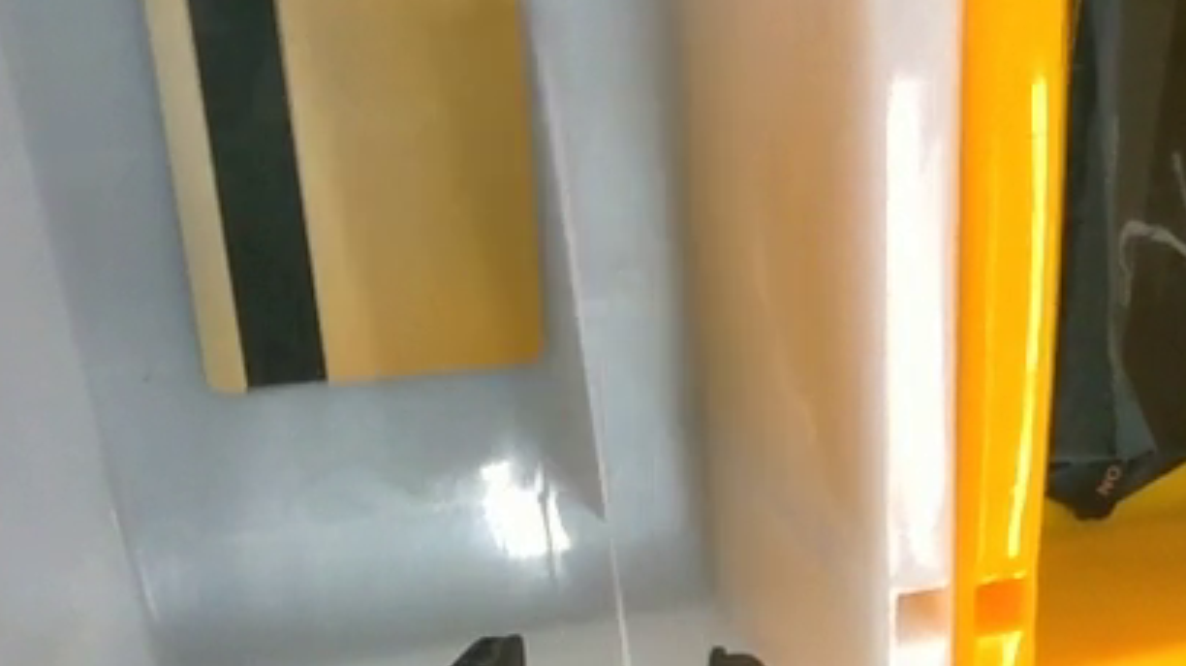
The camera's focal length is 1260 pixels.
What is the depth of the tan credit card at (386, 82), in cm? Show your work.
Real size ≈ 5.3 cm
Edges: (163, 99), (523, 72)
Size in pixels = √((523 − 163)² + (99 − 72)²) = 361 px
Depth = focal length × real size ÷ size in pixels = 1260 × 5.3 ÷ 361 = 18.5 cm
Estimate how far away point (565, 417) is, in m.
0.215
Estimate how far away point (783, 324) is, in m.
0.168
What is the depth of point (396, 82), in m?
0.188
